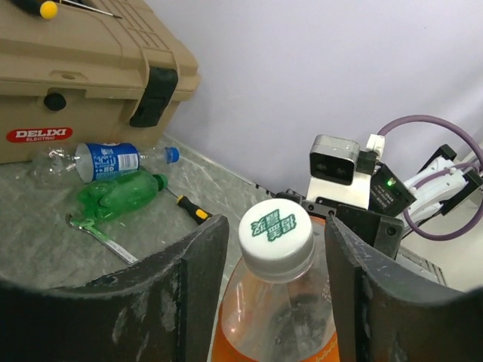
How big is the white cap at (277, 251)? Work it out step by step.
Actual span ≈ 3.4 cm
Endpoints: (271, 199), (281, 282)
Span in the image = sqrt((281 - 271)^2 + (282 - 199)^2) = 84 px
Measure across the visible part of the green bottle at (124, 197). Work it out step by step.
Actual span ≈ 5.7 cm
Endpoints: (118, 177), (129, 212)
Span in the image = sqrt((129 - 118)^2 + (212 - 177)^2) = 37 px
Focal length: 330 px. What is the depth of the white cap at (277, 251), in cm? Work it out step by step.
Distance = focal length * actual span / span in the image = 330 * 3.4 / 84 = 13.4 cm
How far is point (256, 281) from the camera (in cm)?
14.1
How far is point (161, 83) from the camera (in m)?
0.49
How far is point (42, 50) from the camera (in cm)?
36.6
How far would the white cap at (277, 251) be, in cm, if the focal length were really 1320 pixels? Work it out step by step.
Distance = focal length * actual span / span in the image = 1320 * 3.4 / 84 = 53.4 cm
